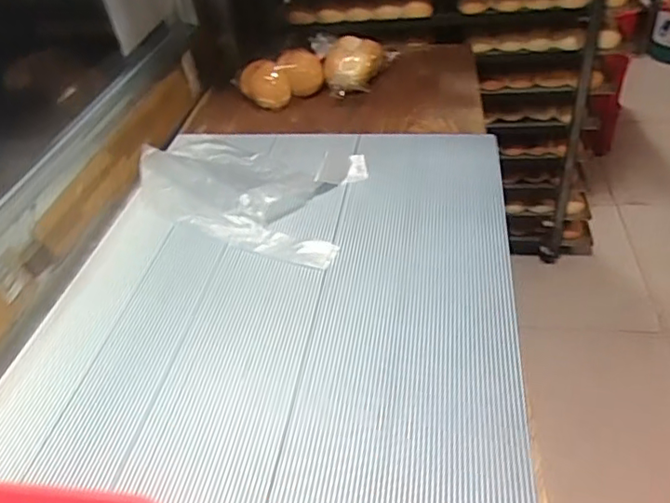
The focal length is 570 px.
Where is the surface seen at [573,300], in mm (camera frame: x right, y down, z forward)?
(693, 142, 1656)

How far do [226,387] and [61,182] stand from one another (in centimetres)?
43.9

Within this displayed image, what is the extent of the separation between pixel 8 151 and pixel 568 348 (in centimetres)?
147.5

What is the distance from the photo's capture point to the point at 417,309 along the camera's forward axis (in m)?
0.757

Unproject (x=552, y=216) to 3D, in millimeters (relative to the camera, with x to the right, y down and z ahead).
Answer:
(648, -104, 1702)

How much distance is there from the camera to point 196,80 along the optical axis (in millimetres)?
1295

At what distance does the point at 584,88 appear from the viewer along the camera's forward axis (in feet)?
4.845

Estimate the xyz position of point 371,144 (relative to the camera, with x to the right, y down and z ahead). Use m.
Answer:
(0.065, -0.187, 1.003)

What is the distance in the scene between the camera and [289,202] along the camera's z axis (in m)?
0.892

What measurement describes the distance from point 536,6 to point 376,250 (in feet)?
3.051

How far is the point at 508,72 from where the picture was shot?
4.857ft

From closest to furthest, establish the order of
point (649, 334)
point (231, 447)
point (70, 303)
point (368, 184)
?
point (231, 447) < point (70, 303) < point (368, 184) < point (649, 334)

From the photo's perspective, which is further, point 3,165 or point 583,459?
point 583,459

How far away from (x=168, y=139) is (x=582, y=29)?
3.350ft

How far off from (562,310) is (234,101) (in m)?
1.062

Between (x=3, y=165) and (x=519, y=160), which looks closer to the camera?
(x=3, y=165)

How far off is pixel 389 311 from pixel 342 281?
0.242 ft

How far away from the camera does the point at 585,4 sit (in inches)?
53.87

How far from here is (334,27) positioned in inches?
66.18

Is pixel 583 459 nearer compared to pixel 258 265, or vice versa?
pixel 258 265

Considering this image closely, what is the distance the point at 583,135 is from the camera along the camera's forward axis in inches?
61.67

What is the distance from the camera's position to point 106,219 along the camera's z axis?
955mm

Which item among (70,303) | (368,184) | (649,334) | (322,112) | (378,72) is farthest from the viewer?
(649,334)
